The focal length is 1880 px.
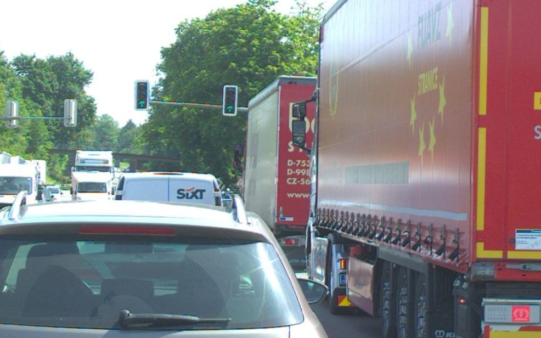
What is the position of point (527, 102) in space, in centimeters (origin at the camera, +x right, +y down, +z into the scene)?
(176, -45, 1296)

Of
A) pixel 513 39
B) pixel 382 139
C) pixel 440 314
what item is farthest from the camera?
pixel 382 139

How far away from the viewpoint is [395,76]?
19166 millimetres

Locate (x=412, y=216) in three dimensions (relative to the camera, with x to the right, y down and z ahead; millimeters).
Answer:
(1320, 438, 17548)

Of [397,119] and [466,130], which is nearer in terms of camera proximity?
[466,130]

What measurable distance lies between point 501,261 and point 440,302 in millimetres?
3061

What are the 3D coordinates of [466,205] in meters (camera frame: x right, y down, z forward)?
(1.47, 0.27, 14.16)

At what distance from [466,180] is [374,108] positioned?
23.1 ft

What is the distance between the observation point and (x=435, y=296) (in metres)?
16.3

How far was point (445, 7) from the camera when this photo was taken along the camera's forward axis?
50.6 ft

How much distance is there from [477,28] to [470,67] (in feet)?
1.75

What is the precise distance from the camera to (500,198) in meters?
12.9

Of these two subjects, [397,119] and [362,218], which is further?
[362,218]

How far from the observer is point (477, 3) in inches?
532

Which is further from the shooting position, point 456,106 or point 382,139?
point 382,139

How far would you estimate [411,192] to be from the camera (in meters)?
17.6

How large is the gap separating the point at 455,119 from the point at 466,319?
1700 millimetres

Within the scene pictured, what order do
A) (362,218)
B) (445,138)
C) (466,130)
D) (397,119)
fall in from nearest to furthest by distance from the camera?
(466,130)
(445,138)
(397,119)
(362,218)

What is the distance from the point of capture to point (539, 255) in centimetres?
1307

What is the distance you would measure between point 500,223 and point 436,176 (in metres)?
2.94

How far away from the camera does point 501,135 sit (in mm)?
12960

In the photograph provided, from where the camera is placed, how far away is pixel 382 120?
20365mm

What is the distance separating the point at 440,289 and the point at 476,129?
10.2 feet
